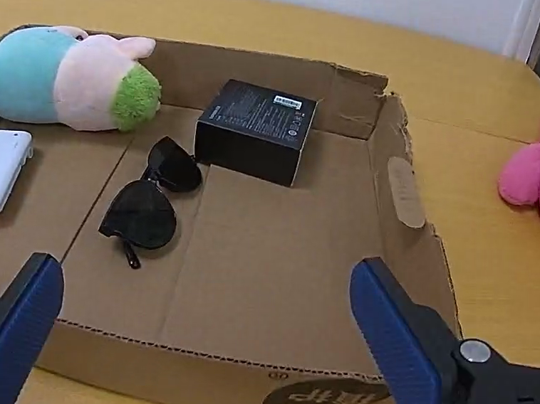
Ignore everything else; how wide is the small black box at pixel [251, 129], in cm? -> 10.1 centimeters
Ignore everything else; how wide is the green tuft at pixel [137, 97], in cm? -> 4.4 centimeters
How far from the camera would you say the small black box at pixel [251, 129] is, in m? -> 0.407 meters
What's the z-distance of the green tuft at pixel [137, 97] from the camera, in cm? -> 41.2 centimeters
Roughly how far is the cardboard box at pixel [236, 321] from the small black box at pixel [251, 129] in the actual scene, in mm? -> 181 millimeters
